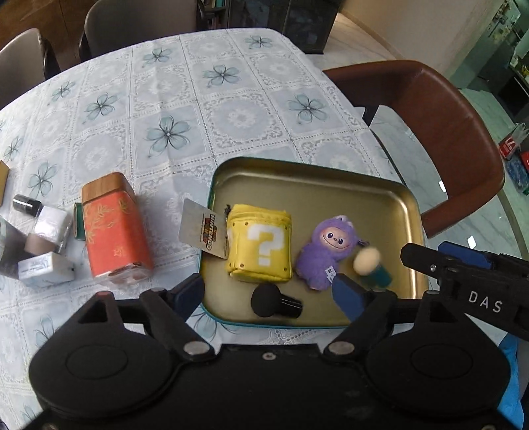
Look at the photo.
From which side of the photo should a sideways-moving cover start so that the cream-headed puff seen at x=369, y=263 stays visible longer than the cube pouch, left or right? Answer in JSON.
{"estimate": "left"}
Turn the picture a quarter turn clockwise: would the cream-headed puff seen at x=369, y=263 be below or above the cube pouch? Answer in JSON.
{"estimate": "below"}
